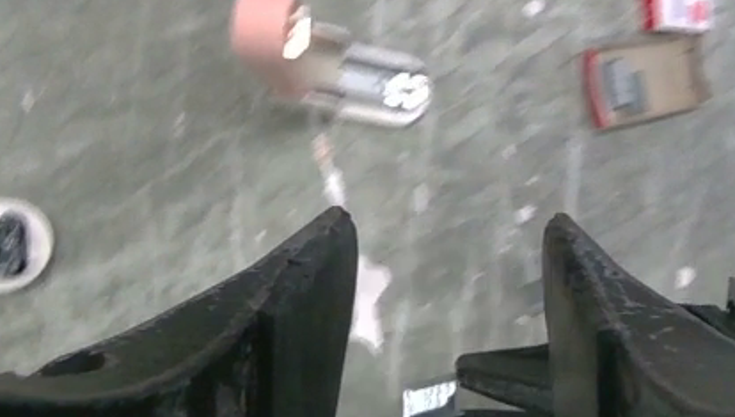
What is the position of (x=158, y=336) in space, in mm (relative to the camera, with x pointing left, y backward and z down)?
(23, -93, 14)

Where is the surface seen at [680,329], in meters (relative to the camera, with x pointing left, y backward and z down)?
(-0.036, -0.086, 0.014)

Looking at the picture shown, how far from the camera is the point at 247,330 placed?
103 millimetres

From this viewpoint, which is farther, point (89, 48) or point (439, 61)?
point (439, 61)

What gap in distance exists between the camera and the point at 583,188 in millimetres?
354

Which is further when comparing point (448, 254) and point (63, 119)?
point (448, 254)

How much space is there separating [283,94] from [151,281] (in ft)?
0.254

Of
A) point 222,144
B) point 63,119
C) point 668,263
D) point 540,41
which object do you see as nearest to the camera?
point 63,119

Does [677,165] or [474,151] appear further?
[677,165]

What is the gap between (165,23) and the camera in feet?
0.906

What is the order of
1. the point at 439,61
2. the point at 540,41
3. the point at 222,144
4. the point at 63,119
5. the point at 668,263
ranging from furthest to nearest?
the point at 668,263
the point at 540,41
the point at 439,61
the point at 222,144
the point at 63,119

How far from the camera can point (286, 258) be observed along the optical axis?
0.127 meters

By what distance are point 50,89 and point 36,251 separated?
2.05 inches

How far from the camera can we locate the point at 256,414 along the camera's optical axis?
108 mm

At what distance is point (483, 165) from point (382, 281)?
2.64 inches

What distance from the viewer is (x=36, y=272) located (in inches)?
10.06

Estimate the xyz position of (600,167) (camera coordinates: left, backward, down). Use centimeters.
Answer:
(-11.3, -35.8, -1.9)

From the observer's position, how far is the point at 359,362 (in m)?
0.308

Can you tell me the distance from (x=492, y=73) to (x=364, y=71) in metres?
0.067

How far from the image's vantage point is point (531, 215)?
1.121ft

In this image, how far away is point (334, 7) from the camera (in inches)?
11.86

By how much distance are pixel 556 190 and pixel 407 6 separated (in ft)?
0.358

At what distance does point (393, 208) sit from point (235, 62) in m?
0.084
